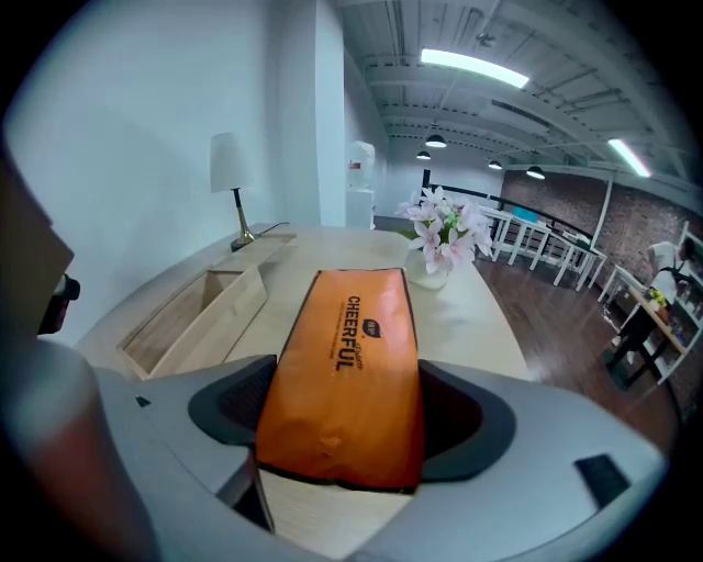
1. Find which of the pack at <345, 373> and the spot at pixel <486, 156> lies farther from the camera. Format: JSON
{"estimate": "spot at pixel <486, 156>"}
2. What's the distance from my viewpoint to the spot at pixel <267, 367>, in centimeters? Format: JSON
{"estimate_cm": 9.1}
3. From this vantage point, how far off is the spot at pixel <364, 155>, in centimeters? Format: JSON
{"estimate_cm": 127.2}
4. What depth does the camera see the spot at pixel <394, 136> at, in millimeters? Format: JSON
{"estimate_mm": 3583}
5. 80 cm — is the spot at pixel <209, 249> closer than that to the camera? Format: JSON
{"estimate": true}
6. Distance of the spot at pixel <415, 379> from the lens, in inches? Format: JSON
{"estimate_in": 3.3}
